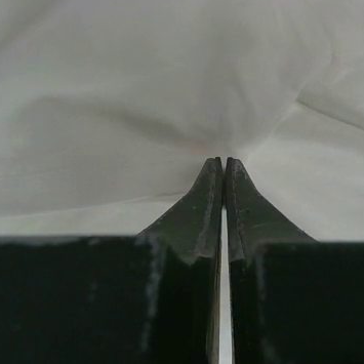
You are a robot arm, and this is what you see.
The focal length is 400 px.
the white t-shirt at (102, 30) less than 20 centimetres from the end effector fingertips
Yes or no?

yes

